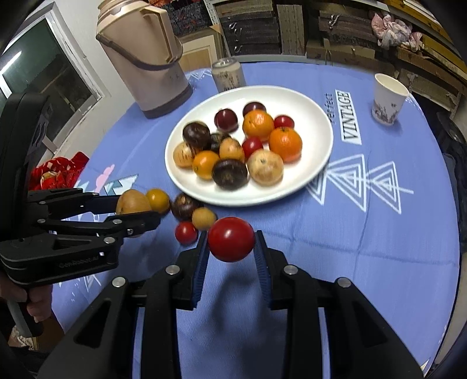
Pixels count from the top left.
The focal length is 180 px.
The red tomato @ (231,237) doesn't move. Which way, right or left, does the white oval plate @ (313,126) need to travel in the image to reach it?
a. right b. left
b

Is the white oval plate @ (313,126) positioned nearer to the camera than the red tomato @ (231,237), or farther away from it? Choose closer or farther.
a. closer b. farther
b

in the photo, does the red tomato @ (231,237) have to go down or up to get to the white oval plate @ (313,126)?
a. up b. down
a

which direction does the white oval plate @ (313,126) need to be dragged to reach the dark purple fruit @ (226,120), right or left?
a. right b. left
b

